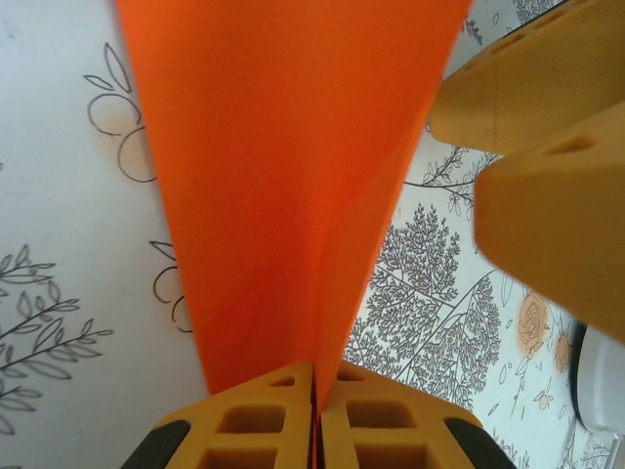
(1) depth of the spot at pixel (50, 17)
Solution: The spot at pixel (50, 17) sits about 7.4 centimetres away.
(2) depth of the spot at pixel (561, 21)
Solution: The spot at pixel (561, 21) sits about 10.3 centimetres away.
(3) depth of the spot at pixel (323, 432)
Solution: The spot at pixel (323, 432) sits about 6.1 centimetres away.
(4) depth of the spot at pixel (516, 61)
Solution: The spot at pixel (516, 61) sits about 10.9 centimetres away.
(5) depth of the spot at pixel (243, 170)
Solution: The spot at pixel (243, 170) sits about 9.3 centimetres away.
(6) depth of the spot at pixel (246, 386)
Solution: The spot at pixel (246, 386) sits about 7.6 centimetres away.
